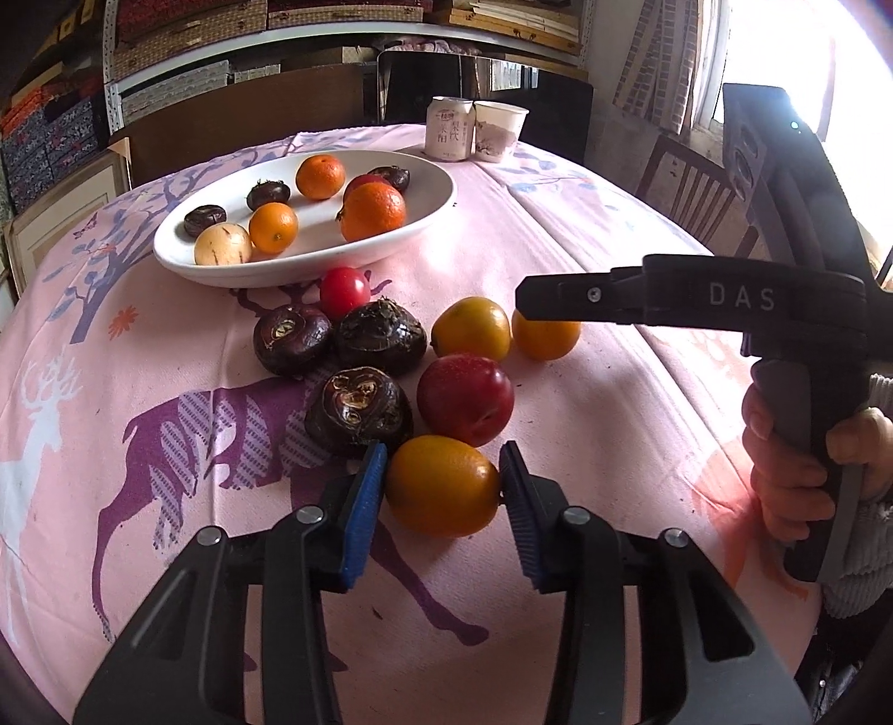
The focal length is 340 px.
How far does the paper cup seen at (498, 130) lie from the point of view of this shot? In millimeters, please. 368 mm.
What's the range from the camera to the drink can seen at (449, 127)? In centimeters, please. 36 cm.
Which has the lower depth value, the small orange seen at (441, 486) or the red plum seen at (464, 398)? The small orange.
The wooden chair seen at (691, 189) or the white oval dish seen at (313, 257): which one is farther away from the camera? The wooden chair.
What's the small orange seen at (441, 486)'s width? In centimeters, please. 4 cm.
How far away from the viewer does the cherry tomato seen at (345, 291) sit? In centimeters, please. 17 cm.
